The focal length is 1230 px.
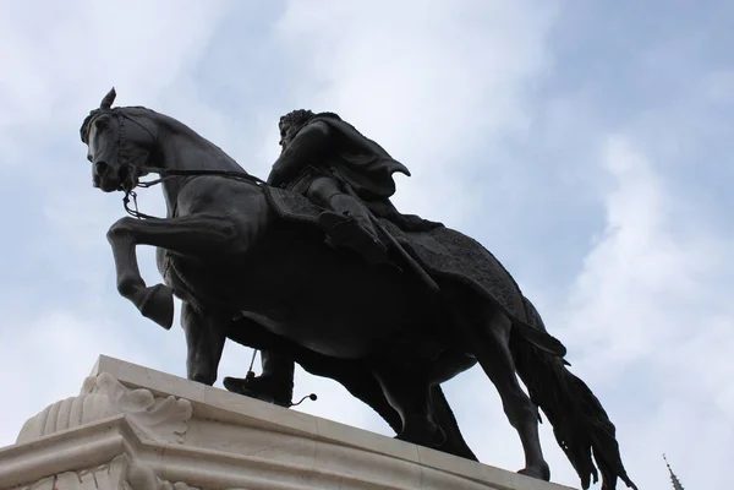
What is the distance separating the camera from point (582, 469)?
8.55 meters

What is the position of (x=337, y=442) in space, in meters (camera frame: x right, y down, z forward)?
(-0.15, 1.02, 6.35)

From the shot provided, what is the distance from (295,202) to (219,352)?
111 cm

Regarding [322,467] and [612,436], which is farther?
[612,436]

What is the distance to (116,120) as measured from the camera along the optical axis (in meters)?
8.25

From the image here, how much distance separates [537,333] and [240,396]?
112 inches

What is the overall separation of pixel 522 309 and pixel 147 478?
3.99 meters

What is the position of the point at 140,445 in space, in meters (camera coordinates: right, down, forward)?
(-1.04, 0.92, 5.66)

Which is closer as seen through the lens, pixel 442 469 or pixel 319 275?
pixel 442 469

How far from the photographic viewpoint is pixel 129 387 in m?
6.00

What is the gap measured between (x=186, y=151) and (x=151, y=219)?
1.12 meters

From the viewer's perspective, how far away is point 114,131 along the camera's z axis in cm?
816

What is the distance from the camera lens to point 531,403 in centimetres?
829

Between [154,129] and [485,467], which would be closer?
[485,467]

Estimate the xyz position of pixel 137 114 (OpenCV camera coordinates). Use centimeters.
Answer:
(-157, -89, 847)

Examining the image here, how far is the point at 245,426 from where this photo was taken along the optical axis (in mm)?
6137

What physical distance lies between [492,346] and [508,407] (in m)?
0.43

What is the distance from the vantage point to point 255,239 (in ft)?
25.5

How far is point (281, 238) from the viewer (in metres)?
7.98

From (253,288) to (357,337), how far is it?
91 cm

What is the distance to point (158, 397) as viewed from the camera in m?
6.02
